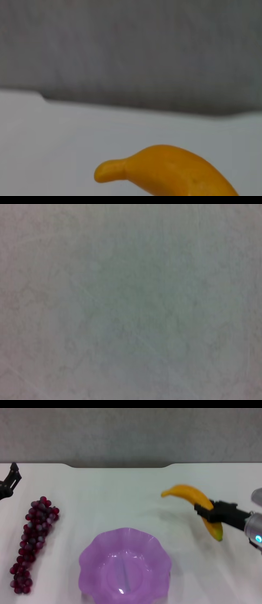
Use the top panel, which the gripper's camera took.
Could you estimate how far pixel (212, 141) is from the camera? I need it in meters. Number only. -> 0.417
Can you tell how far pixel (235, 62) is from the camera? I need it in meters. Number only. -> 0.437
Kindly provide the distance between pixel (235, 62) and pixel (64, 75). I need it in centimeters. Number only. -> 30.2
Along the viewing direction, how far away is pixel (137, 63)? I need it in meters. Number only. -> 0.511
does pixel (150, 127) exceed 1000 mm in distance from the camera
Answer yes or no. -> No.
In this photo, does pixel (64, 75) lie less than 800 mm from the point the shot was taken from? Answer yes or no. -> Yes.
